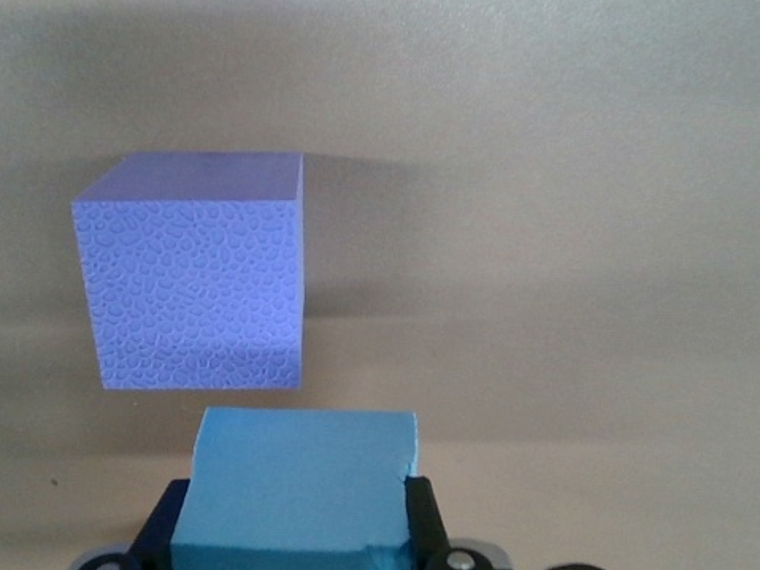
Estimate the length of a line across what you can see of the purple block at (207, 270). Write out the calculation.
Real size: about 5.9 cm
Edges: (83, 270), (302, 270)
Apparent size = 302 - 83 = 219 px
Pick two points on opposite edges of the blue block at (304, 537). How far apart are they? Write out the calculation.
Real size: about 5.0 cm
Edges: (175, 535), (408, 540)
Apparent size = sqrt((408 - 175)^2 + (540 - 535)^2) = 233 px
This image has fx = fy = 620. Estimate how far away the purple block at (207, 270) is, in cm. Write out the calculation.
Distance = focal length * real size / apparent size = 620 * 5.9 / 219 = 16.7 cm
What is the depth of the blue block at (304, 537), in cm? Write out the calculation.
Distance = focal length * real size / apparent size = 620 * 5.0 / 233 = 13.3 cm
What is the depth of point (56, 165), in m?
0.215
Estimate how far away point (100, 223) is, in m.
0.160
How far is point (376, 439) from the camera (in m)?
0.165
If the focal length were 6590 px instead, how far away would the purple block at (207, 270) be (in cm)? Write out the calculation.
Distance = focal length * real size / apparent size = 6590 * 5.9 / 219 = 177.5 cm
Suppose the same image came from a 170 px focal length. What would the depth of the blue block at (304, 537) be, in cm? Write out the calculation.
Distance = focal length * real size / apparent size = 170 * 5.0 / 233 = 3.6 cm
